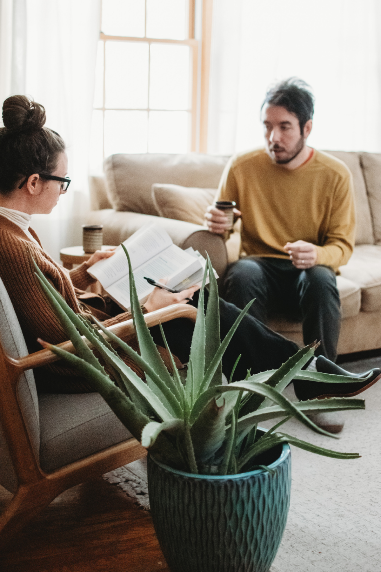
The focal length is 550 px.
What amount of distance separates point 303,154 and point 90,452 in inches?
64.1

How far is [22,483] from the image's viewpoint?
122 cm

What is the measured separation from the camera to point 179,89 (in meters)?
3.65

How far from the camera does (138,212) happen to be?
2.79 m

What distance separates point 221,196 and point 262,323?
908 mm

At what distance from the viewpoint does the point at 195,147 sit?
12.2 feet

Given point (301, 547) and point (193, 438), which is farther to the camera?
point (301, 547)

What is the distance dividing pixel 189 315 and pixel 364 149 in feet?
9.75

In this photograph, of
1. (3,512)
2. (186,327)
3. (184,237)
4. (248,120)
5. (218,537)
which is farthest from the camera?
(248,120)

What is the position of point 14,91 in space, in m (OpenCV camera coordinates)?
(-0.90, -0.99, 2.83)

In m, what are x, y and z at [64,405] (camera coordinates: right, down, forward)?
(-0.30, 0.29, 1.34)

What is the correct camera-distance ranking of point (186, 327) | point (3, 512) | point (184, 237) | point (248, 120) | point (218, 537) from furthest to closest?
point (248, 120), point (184, 237), point (186, 327), point (3, 512), point (218, 537)

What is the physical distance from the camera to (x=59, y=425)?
127cm

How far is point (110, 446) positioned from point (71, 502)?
1.08ft

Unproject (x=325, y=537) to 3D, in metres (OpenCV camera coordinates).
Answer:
(0.34, 0.64, 1.42)

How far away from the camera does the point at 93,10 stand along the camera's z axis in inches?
117

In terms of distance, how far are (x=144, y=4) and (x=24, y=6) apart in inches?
37.5

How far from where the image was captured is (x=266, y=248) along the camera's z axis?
95.8 inches

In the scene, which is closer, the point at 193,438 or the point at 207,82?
the point at 193,438

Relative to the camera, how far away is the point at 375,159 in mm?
3176

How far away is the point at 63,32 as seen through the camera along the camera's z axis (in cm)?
290

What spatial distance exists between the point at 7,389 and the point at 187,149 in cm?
285

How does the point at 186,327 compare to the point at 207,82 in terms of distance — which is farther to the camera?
the point at 207,82
